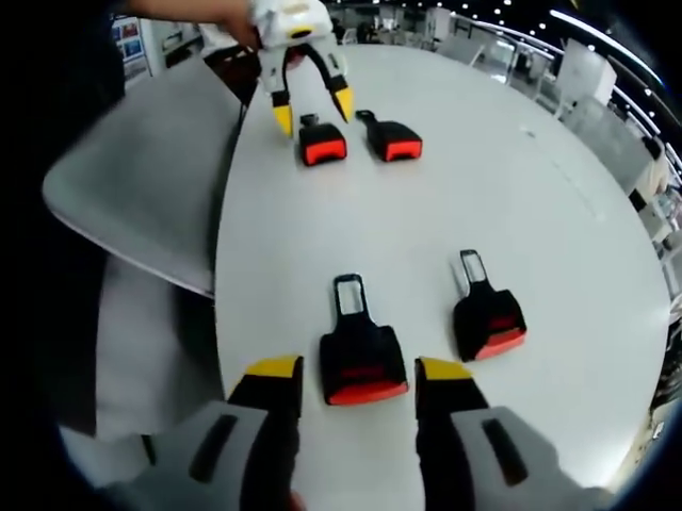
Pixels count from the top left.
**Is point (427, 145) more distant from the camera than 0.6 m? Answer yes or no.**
no

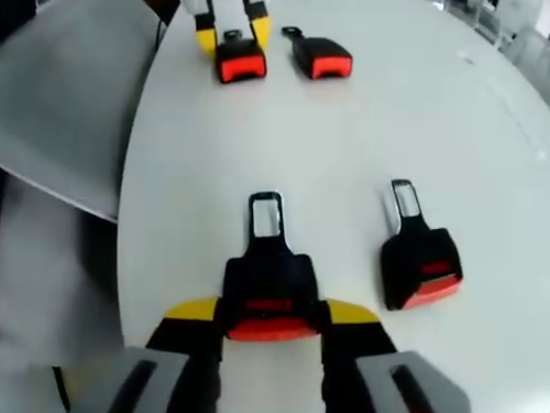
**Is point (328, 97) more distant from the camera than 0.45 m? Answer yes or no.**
no

